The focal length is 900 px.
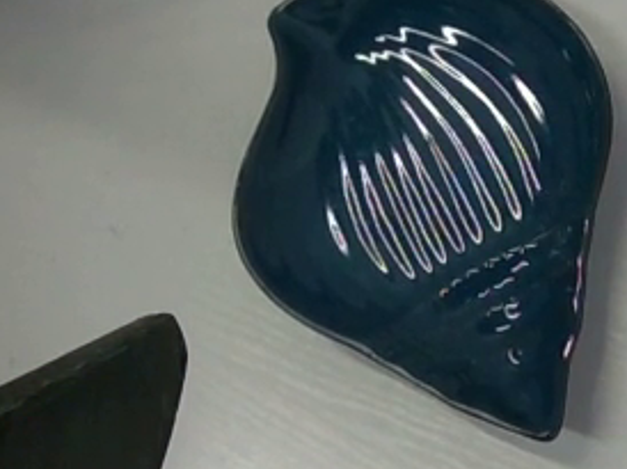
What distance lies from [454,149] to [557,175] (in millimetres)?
43

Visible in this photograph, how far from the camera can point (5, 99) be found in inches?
19.23

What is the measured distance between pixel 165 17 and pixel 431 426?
0.800 ft

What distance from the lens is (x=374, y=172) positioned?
0.36 metres

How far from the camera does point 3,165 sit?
0.48m

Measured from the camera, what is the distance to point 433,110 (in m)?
0.35

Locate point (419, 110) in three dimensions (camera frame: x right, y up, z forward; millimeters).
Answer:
(43, 50, 358)

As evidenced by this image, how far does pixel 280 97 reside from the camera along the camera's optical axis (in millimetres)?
382

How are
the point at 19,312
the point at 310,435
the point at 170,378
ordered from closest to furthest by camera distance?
the point at 170,378, the point at 310,435, the point at 19,312

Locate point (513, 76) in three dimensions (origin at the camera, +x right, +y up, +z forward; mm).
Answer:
(78, 62, 343)

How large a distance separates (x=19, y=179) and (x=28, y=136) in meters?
0.02

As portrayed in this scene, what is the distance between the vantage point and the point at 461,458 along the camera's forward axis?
344 millimetres

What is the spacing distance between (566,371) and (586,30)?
150 millimetres

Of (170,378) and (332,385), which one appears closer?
(170,378)

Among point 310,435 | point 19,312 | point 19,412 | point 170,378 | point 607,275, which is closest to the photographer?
point 19,412

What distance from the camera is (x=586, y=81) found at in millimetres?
331

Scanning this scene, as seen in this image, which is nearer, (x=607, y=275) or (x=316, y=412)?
(x=607, y=275)

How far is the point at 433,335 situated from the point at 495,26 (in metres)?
0.12

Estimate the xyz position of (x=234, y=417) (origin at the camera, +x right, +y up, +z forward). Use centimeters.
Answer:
(-3.1, -7.7, 38.8)

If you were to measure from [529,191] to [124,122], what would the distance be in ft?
0.70

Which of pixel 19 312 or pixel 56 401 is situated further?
pixel 19 312

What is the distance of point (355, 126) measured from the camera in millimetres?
369

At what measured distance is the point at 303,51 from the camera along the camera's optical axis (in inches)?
15.11
